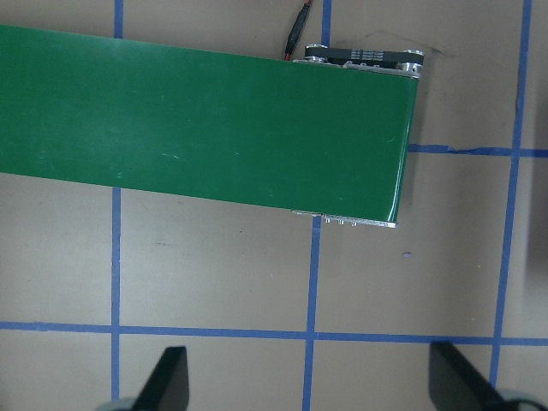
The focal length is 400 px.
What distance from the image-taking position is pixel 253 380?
0.504 meters

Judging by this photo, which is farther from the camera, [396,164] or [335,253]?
[335,253]

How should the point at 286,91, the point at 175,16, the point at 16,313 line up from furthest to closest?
1. the point at 16,313
2. the point at 175,16
3. the point at 286,91

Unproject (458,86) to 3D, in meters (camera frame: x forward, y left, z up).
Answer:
(0.473, -0.215, 0.139)

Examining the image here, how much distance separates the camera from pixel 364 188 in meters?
0.411

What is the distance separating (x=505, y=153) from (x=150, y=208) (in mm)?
438

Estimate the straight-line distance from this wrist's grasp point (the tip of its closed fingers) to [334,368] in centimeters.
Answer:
38.1

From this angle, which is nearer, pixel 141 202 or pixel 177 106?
pixel 177 106

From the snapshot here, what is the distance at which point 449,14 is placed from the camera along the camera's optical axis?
46.4 centimetres

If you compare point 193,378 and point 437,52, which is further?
point 193,378

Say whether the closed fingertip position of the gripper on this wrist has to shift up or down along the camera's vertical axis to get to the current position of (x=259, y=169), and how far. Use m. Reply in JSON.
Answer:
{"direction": "up", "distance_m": 0.094}

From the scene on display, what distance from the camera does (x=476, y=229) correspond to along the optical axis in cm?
49.0

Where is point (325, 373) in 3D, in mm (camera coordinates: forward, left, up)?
(504, -59, -218)

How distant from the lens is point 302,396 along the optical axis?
0.507 m

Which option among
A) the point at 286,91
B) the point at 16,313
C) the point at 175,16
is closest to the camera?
the point at 286,91

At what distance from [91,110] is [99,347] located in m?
0.294

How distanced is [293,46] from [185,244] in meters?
0.268

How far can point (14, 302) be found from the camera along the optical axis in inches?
19.28

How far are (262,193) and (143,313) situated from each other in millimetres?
229

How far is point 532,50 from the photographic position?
1.542ft

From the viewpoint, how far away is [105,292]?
49.0 centimetres

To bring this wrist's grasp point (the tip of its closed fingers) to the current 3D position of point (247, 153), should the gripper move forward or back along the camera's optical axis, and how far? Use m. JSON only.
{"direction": "forward", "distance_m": 0.248}

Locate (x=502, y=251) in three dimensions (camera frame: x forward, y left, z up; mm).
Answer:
(493, -278, -60)

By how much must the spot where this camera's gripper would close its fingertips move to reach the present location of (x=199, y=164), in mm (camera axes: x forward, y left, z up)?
(248, 93, 99)

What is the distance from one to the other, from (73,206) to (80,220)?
19 mm

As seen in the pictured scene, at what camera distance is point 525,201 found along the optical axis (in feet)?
1.599

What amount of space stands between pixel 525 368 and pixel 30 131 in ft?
2.135
